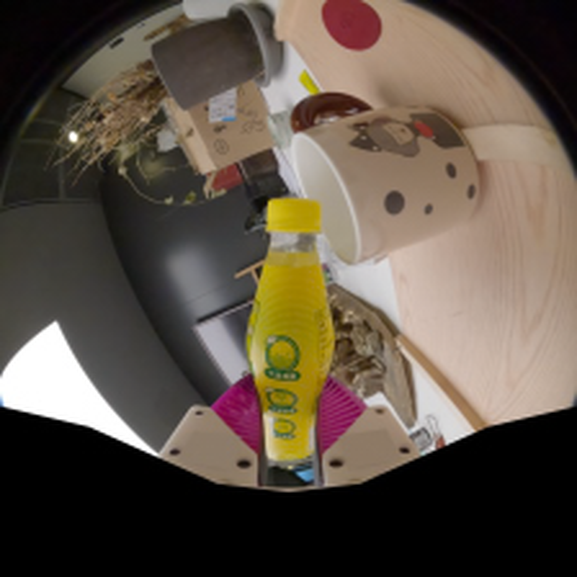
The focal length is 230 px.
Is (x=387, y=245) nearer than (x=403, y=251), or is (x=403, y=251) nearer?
(x=387, y=245)

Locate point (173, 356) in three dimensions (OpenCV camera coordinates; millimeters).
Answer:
(-1531, 919, 2621)

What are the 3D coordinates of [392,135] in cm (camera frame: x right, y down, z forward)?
(4.9, -7.2, 7.9)

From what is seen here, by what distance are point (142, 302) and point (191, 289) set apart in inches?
29.33

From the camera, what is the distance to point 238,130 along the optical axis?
0.529 metres

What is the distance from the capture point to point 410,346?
12.29 inches

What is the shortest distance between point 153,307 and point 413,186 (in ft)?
9.659

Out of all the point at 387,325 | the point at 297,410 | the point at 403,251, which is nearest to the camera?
the point at 297,410

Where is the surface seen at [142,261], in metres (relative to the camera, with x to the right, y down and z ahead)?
(-1.754, -0.315, 2.284)

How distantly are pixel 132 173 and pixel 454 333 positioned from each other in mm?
3134

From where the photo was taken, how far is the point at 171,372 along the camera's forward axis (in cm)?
243.7

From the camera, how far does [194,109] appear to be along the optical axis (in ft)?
1.461

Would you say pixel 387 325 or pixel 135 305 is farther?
pixel 135 305

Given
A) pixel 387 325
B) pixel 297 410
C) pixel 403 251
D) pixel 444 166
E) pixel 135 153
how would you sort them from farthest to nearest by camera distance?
1. pixel 135 153
2. pixel 387 325
3. pixel 403 251
4. pixel 297 410
5. pixel 444 166

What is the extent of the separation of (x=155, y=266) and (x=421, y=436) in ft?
9.089

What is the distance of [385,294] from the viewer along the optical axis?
37.6cm

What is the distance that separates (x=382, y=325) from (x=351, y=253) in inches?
11.42

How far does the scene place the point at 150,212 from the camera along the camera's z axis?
2.152m

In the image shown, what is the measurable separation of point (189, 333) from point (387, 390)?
258.5cm

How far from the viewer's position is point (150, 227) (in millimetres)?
2199

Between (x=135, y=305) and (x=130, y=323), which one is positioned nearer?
(x=130, y=323)

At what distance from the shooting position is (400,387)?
0.351 m

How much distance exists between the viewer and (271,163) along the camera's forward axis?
1729mm
